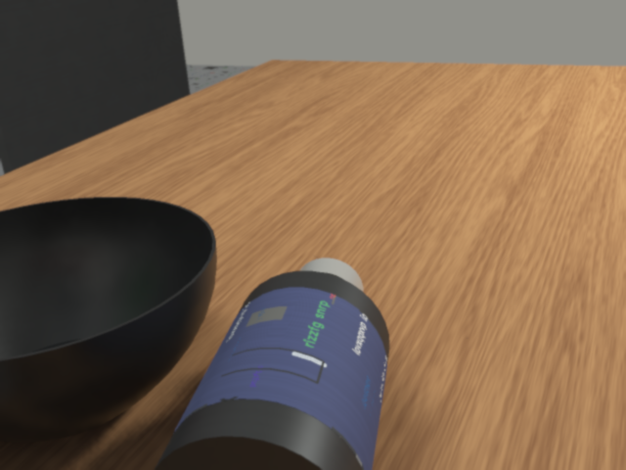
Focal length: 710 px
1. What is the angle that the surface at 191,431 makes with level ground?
around 32 degrees
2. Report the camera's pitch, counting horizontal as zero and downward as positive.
around 24 degrees
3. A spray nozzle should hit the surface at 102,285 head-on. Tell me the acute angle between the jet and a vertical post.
around 52 degrees
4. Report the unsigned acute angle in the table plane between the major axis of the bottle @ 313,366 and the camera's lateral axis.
around 80 degrees
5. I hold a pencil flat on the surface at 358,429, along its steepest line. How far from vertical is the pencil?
around 27 degrees
